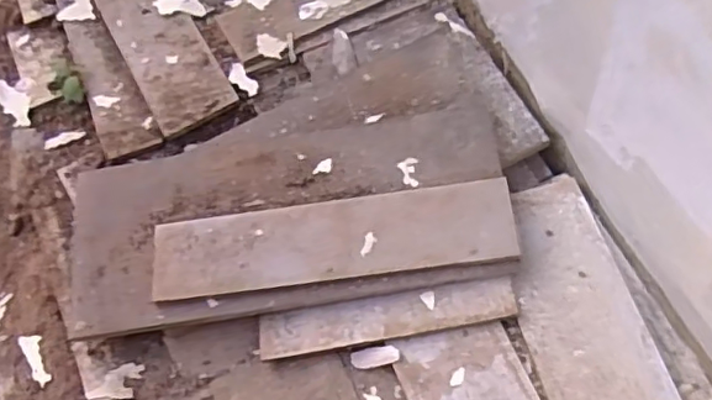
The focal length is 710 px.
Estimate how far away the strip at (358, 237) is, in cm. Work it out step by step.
Opposite edges: (153, 263), (514, 217)
True size: about 28.0 cm
Size in the image = sqrt((514 - 153)^2 + (263 - 217)^2) = 364 px
Distance = focal length * true size / size in the image = 710 * 28.0 / 364 = 54.6 cm
